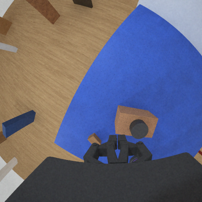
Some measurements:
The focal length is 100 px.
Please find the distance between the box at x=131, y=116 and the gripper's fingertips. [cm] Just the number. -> 15.5
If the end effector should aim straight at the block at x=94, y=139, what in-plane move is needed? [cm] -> left by 8.3, down by 11.8
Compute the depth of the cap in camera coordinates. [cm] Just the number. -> 24.4
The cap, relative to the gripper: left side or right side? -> right
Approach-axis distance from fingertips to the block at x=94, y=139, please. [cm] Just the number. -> 22.1
